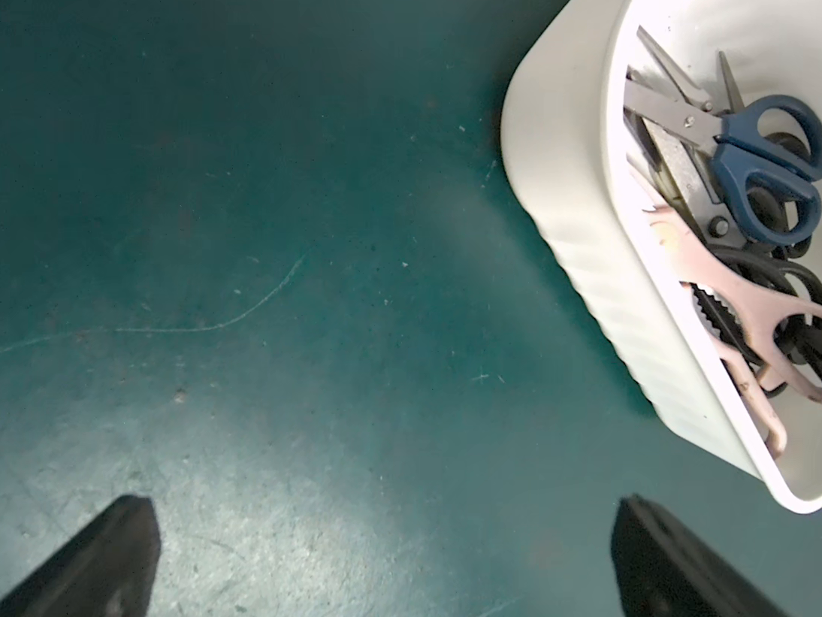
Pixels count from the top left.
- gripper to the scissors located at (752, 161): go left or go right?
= right
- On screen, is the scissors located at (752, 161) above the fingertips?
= yes
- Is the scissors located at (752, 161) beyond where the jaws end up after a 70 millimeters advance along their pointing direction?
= yes
